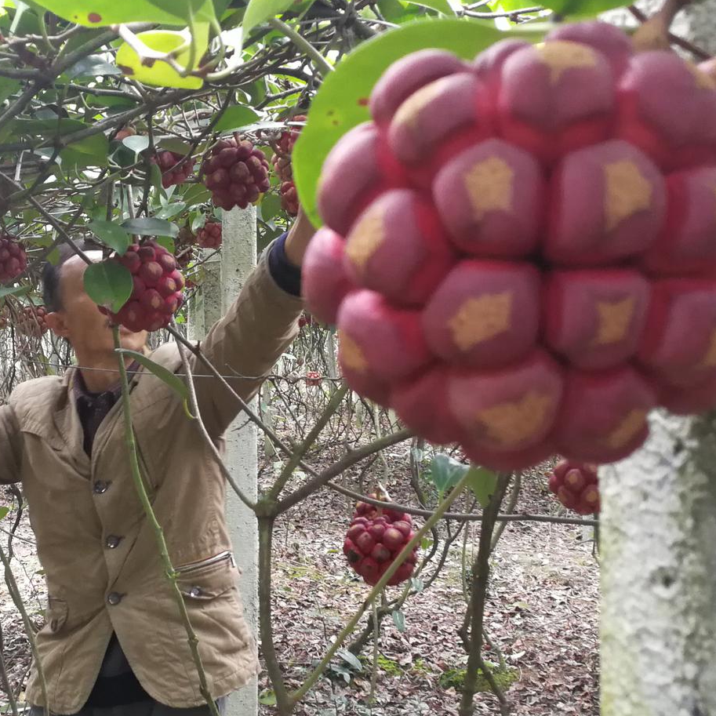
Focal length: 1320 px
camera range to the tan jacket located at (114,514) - 6 feet
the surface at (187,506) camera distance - 6 feet
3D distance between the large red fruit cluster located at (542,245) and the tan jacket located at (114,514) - 4 feet
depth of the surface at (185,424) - 6 feet
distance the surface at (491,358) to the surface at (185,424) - 4 feet
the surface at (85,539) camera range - 6 feet
